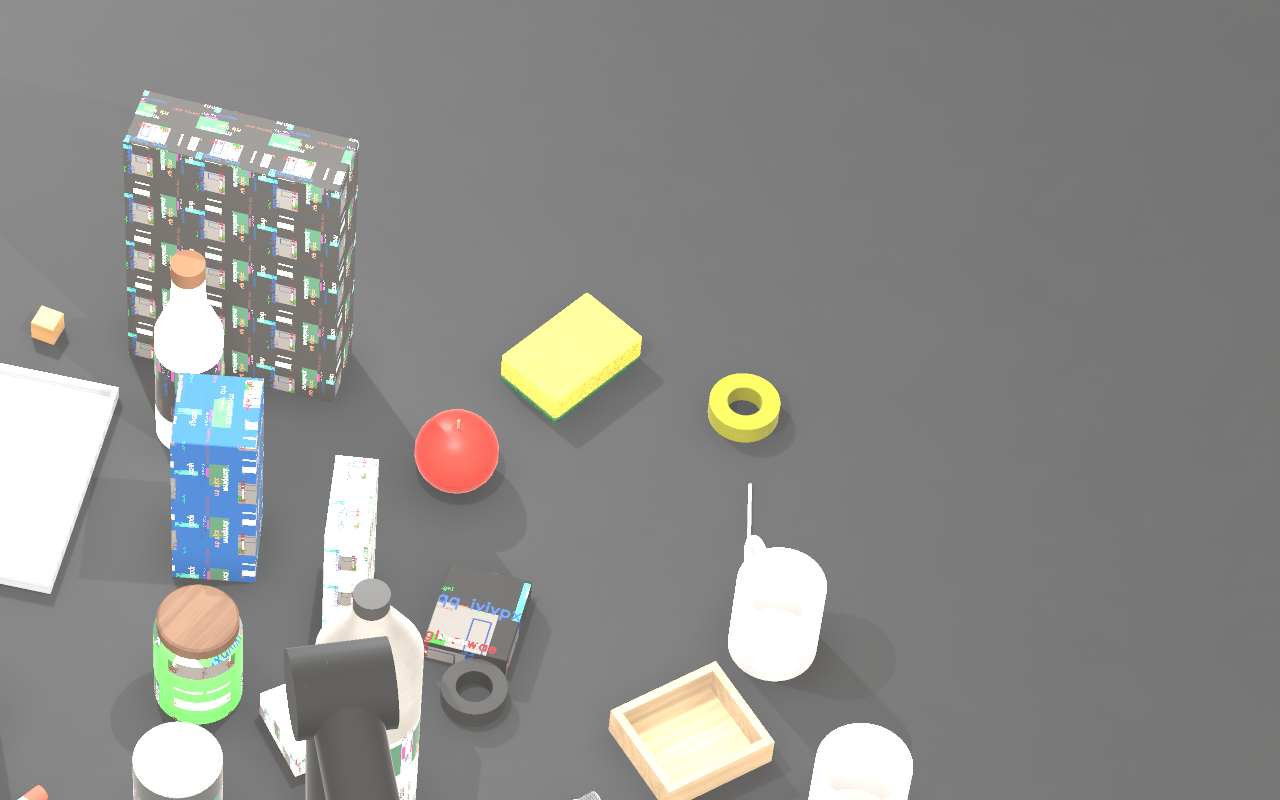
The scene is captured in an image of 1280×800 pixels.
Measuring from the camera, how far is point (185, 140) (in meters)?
4.049

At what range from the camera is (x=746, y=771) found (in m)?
4.044

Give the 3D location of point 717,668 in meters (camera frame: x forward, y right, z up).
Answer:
(4.074, 0.067, -0.231)

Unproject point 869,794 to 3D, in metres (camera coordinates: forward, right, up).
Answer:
(4.037, 0.195, -0.336)

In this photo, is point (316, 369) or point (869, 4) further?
point (869, 4)

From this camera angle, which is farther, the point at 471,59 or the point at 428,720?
the point at 471,59

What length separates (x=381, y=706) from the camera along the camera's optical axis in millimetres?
3415

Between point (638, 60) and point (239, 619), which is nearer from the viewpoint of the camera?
point (239, 619)

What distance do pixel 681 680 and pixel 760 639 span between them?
0.250ft

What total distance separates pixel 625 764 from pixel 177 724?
396 millimetres

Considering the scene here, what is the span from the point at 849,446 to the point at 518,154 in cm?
44.7

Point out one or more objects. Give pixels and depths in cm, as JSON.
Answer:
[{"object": "mug", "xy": [776, 612], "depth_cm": 414.6}]

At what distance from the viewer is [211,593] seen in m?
3.986

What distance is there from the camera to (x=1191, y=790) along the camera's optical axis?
13.343ft

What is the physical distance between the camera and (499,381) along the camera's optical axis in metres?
4.287

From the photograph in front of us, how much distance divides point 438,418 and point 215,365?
0.203 metres

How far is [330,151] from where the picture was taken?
4.053 m

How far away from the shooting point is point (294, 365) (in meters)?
4.229
